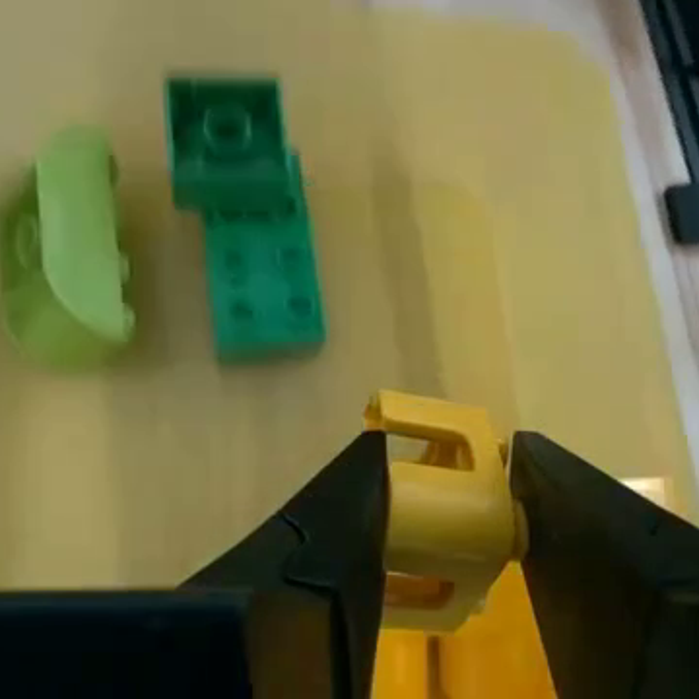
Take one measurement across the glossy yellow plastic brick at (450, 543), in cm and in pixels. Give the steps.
Real size ≈ 3.6 cm
Opposite edges: (438, 399), (458, 626)
Size in the image = √((458 − 438)² + (626 − 399)²) = 228 px
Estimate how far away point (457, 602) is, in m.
0.10
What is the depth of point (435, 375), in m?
0.21
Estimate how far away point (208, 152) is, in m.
0.17
